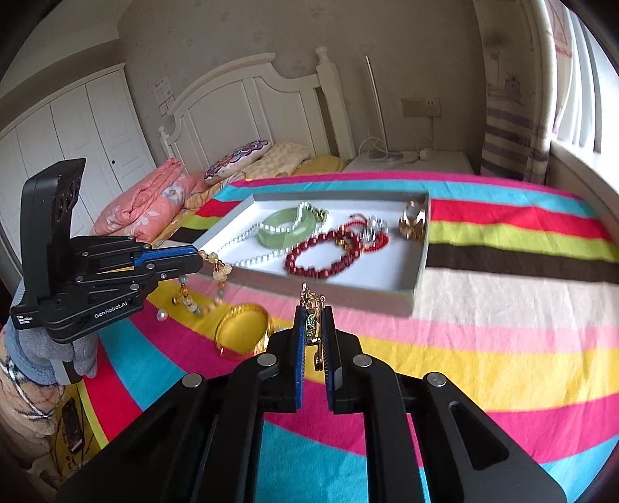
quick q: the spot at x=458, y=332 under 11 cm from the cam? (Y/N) N
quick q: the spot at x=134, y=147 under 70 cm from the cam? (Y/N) N
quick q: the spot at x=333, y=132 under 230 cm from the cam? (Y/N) Y
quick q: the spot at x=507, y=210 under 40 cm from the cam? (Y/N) Y
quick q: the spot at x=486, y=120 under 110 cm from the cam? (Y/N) Y
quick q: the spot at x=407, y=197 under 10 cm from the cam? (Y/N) N
